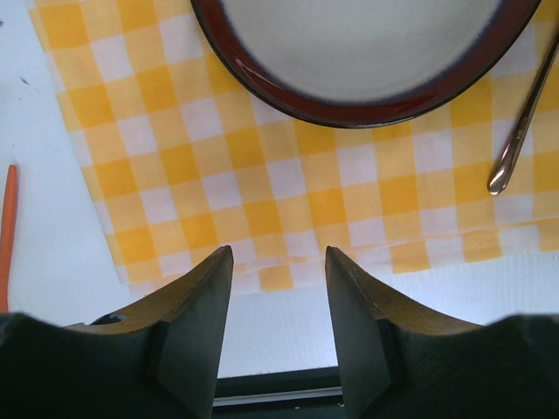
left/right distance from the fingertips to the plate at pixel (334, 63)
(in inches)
right 1.3 in
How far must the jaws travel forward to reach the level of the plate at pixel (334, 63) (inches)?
4.8 in
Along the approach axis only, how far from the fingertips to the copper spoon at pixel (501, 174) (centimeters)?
8.0 cm
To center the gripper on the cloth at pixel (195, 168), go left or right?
left
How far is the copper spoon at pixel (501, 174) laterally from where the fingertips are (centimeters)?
right 14.5 cm
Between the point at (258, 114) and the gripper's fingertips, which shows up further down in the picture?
the gripper's fingertips
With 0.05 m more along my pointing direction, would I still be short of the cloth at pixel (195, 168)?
yep
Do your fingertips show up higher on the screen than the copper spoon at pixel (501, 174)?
nope
